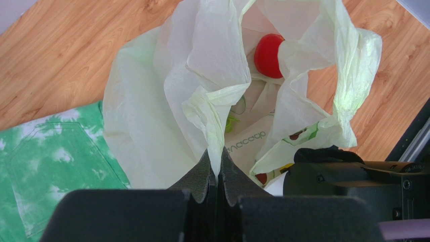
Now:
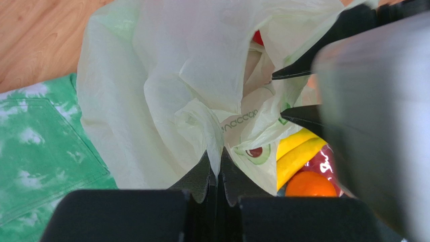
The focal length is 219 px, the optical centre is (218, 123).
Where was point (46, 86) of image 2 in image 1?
[78, 112]
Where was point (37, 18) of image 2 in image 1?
[73, 55]
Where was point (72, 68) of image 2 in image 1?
[99, 96]
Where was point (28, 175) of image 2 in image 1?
[58, 190]
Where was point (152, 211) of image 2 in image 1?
on the gripper
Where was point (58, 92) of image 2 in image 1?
[88, 117]
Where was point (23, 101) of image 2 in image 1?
[58, 124]
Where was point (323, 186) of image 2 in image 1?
hidden
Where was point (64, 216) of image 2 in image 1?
on the gripper
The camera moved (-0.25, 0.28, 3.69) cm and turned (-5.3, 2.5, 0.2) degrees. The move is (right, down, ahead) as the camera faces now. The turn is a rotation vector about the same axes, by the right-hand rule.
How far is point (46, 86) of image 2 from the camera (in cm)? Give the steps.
In image 1: (78, 112)
Lens distortion: small
With the camera's turn undone = (78, 112) rotated by (5.3, -2.5, -0.2) degrees = (63, 91)
Disparity in x = 63 − 46 = 17 px
Pixels from centre = 63 − 218 = -155 px
Depth = (focal length × move right − pixels from centre × move ahead) ÷ disparity = (219 × (-0.25) − (-155) × 3.69) ÷ 17 = (-54.75 − (-571.95)) ÷ 17 = 517.2 ÷ 17 = 30.4 cm
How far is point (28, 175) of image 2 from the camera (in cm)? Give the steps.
In image 1: (58, 190)
Lens distortion: small
With the camera's turn undone = (58, 190) rotated by (5.3, -2.5, -0.2) degrees = (47, 171)
Disparity in x = 47 − 28 = 19 px
Pixels from centre = 47 − 218 = -171 px
Depth = (focal length × move right − pixels from centre × move ahead) ÷ disparity = (219 × (-0.25) − (-171) × 3.69) ÷ 19 = (-54.75 − (-630.99)) ÷ 19 = 576.24 ÷ 19 = 30.3 cm
